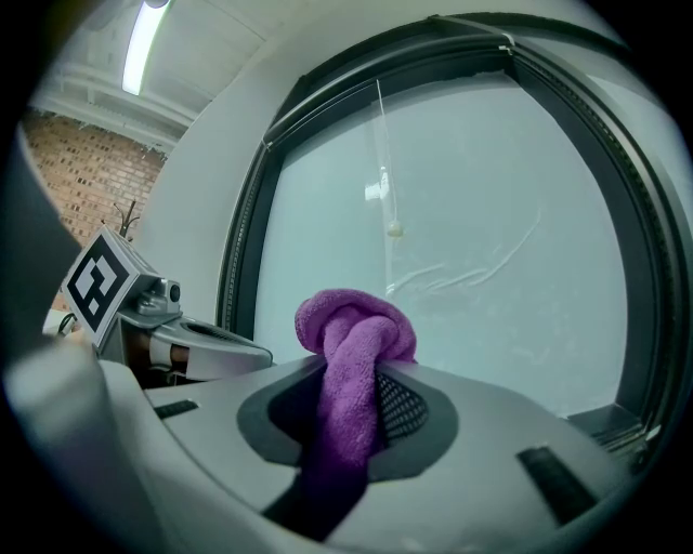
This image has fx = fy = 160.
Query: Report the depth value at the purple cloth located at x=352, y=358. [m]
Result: roughly 0.087m
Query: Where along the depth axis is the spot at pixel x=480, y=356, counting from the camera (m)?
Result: roughly 0.160m
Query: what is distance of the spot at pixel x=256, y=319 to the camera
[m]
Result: roughly 0.443m
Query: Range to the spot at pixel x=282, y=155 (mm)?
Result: roughly 530mm
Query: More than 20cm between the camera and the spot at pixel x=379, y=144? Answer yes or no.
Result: yes
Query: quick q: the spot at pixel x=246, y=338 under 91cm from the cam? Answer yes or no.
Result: yes
